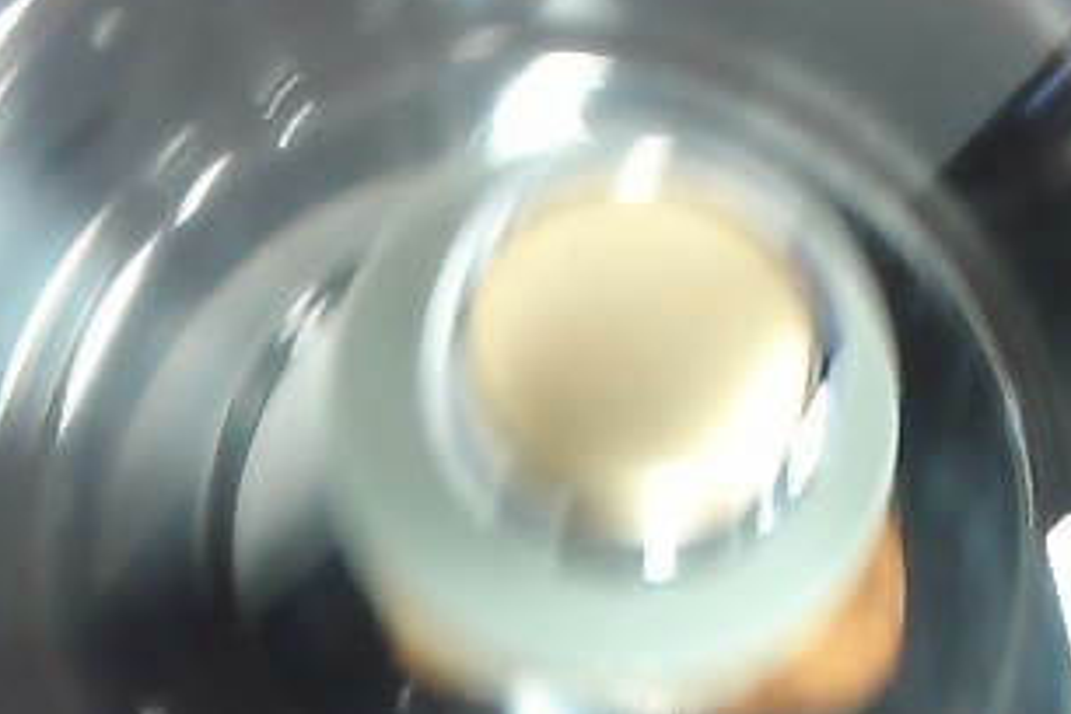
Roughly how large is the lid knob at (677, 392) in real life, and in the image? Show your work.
Physical size: about 3.9 cm
Edge pixels: (507, 243), (776, 478)
Size in pixels = sqrt((776 - 507)^2 + (478 - 243)^2) = 357 px
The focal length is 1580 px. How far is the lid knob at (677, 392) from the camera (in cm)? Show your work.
Depth = focal length * physical size / size in pixels = 1580 * 3.9 / 357 = 17.3 cm
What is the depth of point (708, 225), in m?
0.177
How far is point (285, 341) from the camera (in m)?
0.326
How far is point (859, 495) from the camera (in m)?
0.195
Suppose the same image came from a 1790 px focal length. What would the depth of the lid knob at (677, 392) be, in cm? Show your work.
Depth = focal length * physical size / size in pixels = 1790 * 3.9 / 357 = 19.6 cm
